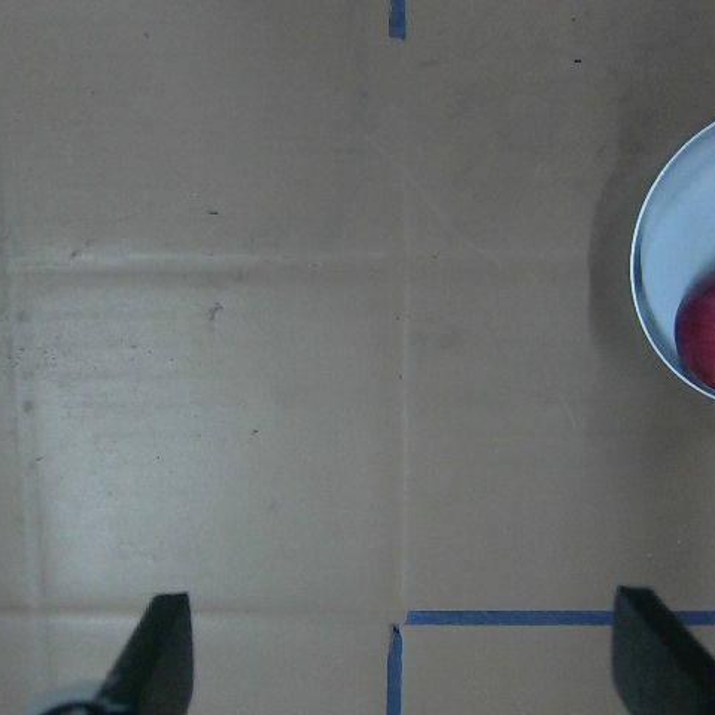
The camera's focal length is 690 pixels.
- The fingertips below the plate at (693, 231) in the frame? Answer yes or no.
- Yes.
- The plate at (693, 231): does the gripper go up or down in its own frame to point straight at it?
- Up.
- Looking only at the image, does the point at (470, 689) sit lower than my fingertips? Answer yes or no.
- Yes.
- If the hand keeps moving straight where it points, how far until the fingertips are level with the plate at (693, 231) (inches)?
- About 10.9 inches.
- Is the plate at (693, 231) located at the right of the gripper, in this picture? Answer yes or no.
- Yes.
